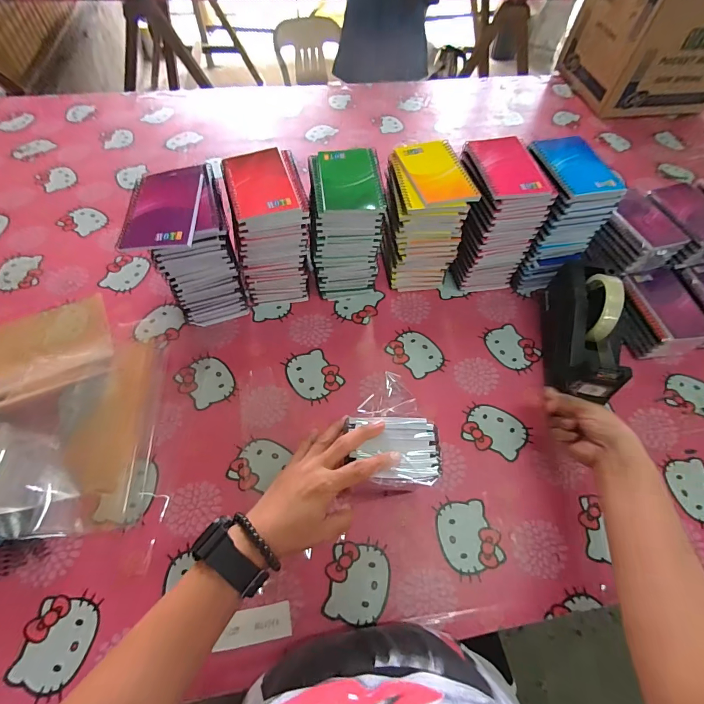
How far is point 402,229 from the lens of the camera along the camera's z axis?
517 millimetres

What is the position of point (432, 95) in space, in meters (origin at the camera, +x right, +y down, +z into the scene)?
(0.221, -0.702, 0.996)

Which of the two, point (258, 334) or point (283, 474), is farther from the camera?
point (258, 334)

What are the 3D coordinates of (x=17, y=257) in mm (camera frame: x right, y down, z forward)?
(-590, -167, 640)

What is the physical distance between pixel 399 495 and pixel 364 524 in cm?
5.7

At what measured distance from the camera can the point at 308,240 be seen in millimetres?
506

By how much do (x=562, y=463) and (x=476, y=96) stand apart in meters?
1.00

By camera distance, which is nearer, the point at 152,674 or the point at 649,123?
the point at 152,674

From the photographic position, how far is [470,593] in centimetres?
41.7

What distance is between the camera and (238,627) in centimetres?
39.2

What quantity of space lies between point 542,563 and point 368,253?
0.46 m

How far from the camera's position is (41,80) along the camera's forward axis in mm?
1650

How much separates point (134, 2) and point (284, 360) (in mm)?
1878

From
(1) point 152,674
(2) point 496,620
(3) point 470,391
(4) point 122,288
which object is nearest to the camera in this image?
(1) point 152,674

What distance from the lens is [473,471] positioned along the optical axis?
48.1cm

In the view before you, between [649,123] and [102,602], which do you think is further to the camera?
[649,123]

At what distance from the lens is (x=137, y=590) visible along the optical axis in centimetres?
39.6

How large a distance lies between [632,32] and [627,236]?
0.65 m

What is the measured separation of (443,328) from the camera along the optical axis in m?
0.60

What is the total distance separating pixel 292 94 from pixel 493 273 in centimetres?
76.9

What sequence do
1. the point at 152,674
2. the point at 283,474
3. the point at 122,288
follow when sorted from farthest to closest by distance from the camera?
the point at 122,288, the point at 283,474, the point at 152,674

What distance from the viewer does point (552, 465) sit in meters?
0.49

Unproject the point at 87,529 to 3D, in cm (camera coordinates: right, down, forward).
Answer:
(-31.6, 21.1, 43.3)
